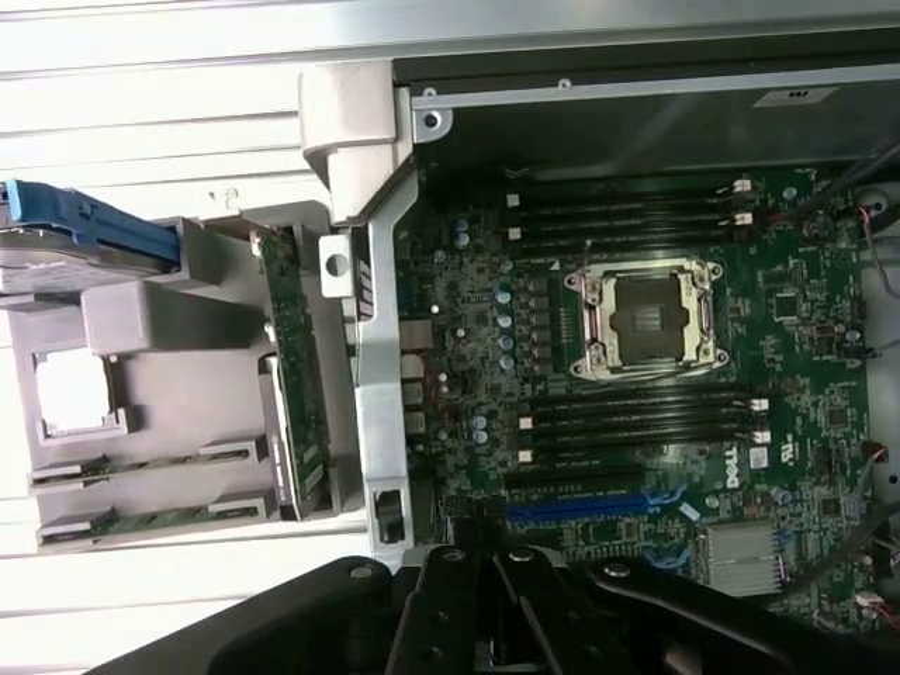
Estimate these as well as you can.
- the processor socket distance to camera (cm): 35.4
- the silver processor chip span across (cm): 4.4
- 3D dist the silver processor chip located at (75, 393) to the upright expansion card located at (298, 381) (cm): 15.7
